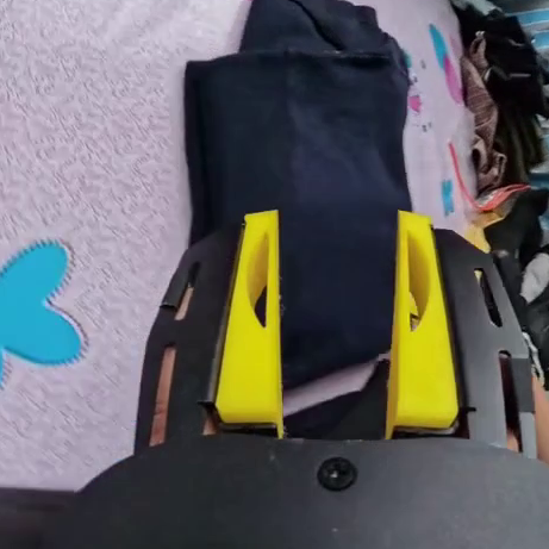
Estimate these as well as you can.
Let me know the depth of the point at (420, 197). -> Approx. 56.8 cm
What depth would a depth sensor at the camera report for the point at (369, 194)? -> Approx. 35.3 cm
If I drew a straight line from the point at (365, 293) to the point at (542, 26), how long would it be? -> Approx. 154.9 cm
